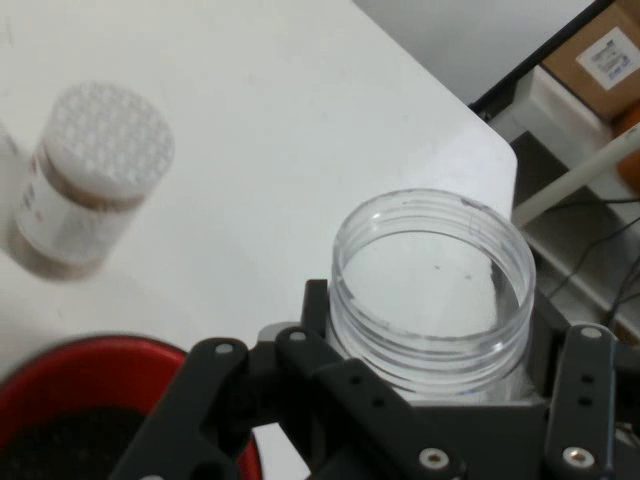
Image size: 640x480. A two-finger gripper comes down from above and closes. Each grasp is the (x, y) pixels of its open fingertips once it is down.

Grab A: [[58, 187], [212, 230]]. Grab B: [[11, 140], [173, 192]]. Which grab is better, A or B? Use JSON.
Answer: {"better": "B", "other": "finger_hits_object"}

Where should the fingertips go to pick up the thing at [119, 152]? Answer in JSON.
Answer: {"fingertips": [[22, 123], [168, 201]]}

